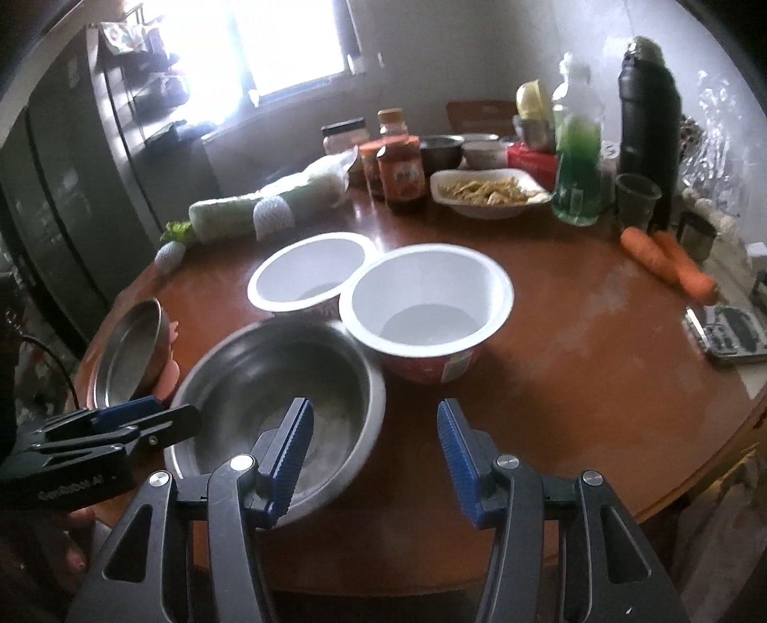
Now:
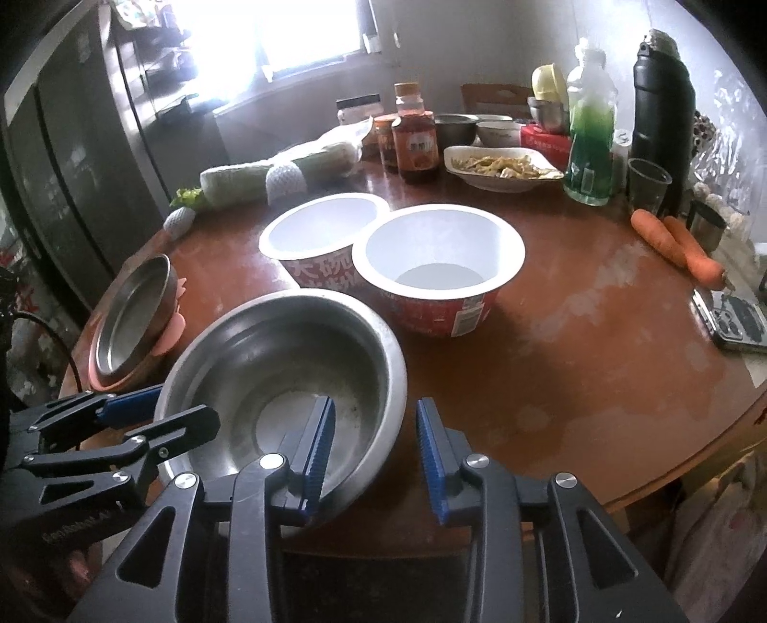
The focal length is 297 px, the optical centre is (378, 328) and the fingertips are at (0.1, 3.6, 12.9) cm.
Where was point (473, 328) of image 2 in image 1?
[463, 372]
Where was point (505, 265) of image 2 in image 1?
[493, 308]
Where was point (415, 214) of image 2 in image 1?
[402, 257]
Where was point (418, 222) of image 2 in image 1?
[405, 264]
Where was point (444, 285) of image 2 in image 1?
[432, 338]
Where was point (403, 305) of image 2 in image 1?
[391, 360]
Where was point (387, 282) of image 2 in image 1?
[374, 338]
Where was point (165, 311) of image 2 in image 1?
[160, 356]
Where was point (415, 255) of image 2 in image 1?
[402, 298]
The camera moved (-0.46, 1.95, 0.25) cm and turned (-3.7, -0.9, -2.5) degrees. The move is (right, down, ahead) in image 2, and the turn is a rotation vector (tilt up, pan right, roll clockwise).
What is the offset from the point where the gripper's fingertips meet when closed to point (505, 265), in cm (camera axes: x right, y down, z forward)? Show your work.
In image 1: (493, 308)
Lens distortion: too large to triangulate
Depth by eye ≈ 17.4 cm
Right of the camera ≈ 8.1 cm
Down from the camera ≈ -4.0 cm
From the fingertips = (right, down, depth) - fingertips = (8.1, -4.0, 17.4) - (0.1, 3.6, 12.9) = (8.0, -7.6, 4.5) cm
Is that point where the fingertips would close? no
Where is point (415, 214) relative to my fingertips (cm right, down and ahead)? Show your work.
In image 1: (402, 257)
Lens distortion: too large to triangulate
Depth by eye ≈ 20.9 cm
Right of the camera ≈ 2.8 cm
Down from the camera ≈ -8.5 cm
From the fingertips = (right, down, depth) - fingertips = (2.8, -8.5, 20.9) - (0.1, 3.6, 12.9) = (2.7, -12.1, 8.0) cm
Is that point where the fingertips would close? no
